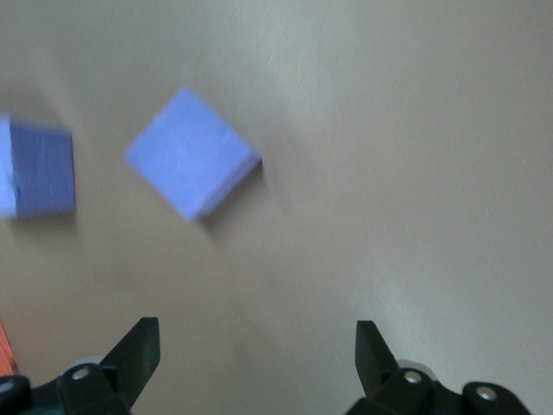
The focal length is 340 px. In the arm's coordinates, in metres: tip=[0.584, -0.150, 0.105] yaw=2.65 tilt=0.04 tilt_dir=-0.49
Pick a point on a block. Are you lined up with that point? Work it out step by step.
Block: at (191, 156)
Going straight down, the gripper lands at: (272, 275)
Error right in the image ~ -0.046 m
Error up in the image ~ 0.094 m
Image right, in the arm's axes = (cos(yaw), sin(yaw)) = (cos(2.65), sin(2.65)) = (-0.882, 0.472)
Image up, in the arm's axes = (-sin(yaw), cos(yaw)) = (-0.472, -0.882)
Move = error right * image right + error up * image up = -0.046 * (-0.882, 0.472) + 0.094 * (-0.472, -0.882) = (-0.004, -0.105) m
New position = tip + move = (0.584, -0.150) + (-0.004, -0.105) = (0.580, -0.255) m
Length of the move = sqrt((-0.004)**2 + (-0.105)**2) = 0.105 m
Lined up (within 0.02 m)? 0.105 >= 0.02, so no
